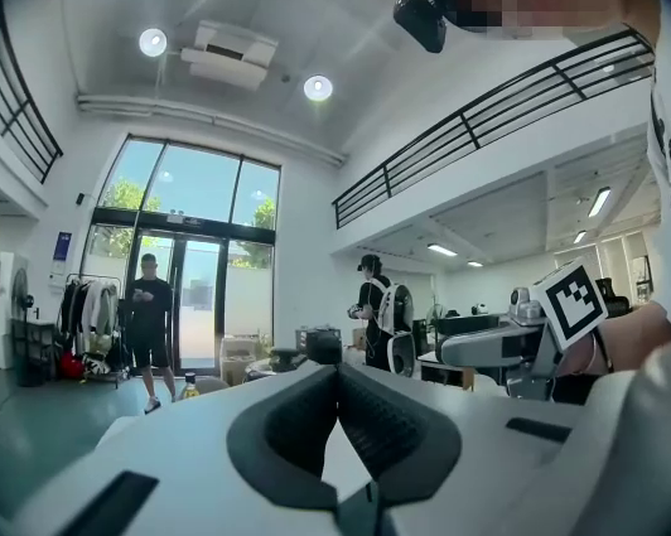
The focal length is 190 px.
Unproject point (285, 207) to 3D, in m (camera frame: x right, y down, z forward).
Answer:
(-1.117, -1.365, 4.119)

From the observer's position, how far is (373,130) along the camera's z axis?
3.987 m

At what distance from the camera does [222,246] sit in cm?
359.7

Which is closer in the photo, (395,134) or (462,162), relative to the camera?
(462,162)

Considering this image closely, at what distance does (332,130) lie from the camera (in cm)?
443.3

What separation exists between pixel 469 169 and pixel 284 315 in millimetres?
4125

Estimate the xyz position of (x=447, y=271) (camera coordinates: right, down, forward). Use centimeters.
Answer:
(384.6, 11.7, 602.2)

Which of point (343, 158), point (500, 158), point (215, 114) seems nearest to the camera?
point (500, 158)

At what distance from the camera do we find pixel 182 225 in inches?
126.96

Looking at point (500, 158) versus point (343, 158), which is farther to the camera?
point (343, 158)

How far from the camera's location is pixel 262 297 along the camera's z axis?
388.8 centimetres

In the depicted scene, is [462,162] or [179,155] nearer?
[462,162]

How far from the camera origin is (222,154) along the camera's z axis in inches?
145.72

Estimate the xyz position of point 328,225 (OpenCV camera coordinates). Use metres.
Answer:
(-0.170, -1.058, 4.625)

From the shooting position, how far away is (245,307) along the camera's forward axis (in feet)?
12.011

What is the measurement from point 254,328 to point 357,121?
5.435 meters

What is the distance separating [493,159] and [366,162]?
2.764 meters

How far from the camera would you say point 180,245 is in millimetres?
3261

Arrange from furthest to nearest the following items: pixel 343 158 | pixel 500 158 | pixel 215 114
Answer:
pixel 343 158, pixel 215 114, pixel 500 158

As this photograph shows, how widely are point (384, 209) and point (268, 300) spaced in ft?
9.881

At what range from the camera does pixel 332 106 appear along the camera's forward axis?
373.8 centimetres

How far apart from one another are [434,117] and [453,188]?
5.211ft

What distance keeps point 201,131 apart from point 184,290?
11.476ft
